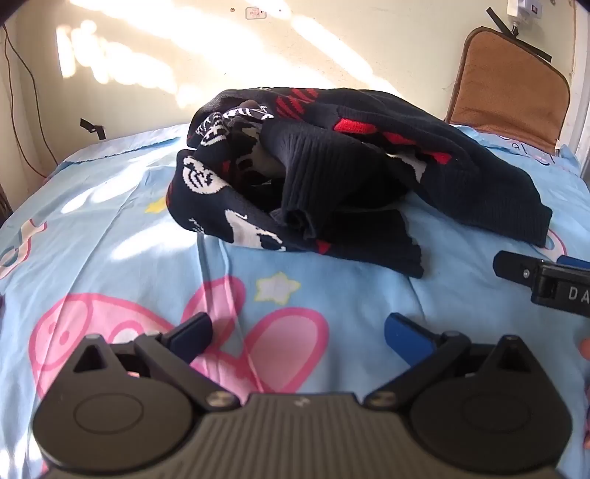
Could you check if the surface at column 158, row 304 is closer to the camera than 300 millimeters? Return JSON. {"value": true}
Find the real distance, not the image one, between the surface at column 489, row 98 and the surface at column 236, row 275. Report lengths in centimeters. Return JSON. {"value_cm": 54.7}
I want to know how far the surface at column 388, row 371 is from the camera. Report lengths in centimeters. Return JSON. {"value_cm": 12.3}
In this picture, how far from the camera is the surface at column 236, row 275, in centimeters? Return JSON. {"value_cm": 17.3}
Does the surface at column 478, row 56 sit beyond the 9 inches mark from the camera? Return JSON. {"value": true}
